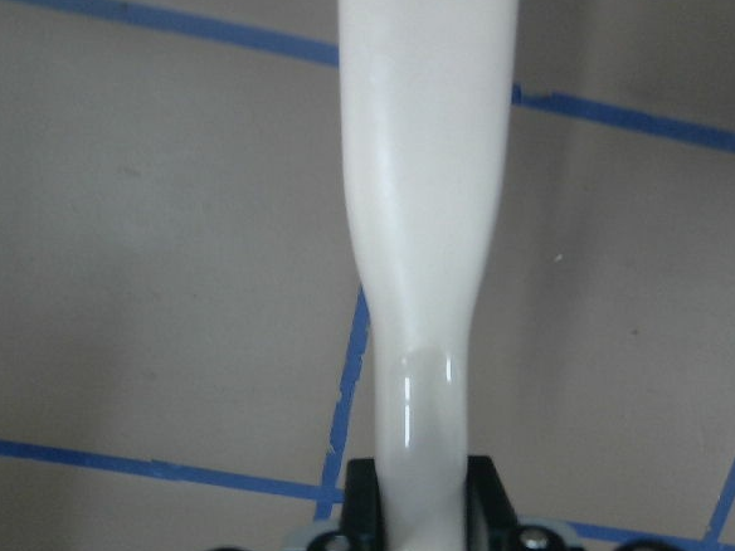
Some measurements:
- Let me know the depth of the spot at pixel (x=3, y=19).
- 276 millimeters.
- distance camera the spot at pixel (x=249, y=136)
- 292 millimeters.
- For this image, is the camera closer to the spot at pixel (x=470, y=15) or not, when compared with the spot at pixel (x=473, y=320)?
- Yes.
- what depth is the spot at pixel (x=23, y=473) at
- 334 millimeters.
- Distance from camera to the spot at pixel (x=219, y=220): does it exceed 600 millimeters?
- No.
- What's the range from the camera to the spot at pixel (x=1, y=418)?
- 326 millimeters.
